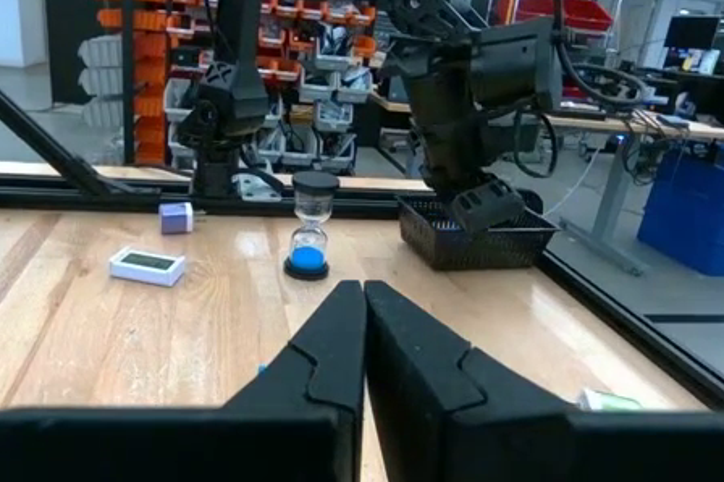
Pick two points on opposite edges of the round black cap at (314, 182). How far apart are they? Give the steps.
Physical span ≈ 4.3 cm
Edges: (293, 182), (338, 182)
Span in pixels = 338 − 293 = 45 px
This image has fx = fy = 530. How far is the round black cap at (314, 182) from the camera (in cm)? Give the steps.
Distance from the camera = focal length × physical span ÷ span in pixels = 530 × 4.3 ÷ 45 = 50.6 cm
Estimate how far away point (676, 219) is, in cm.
287.5
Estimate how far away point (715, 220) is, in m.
2.667
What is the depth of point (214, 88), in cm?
58.5
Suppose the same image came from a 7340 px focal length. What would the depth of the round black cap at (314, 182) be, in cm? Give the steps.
Distance from the camera = focal length × physical span ÷ span in pixels = 7340 × 4.3 ÷ 45 = 701.4 cm
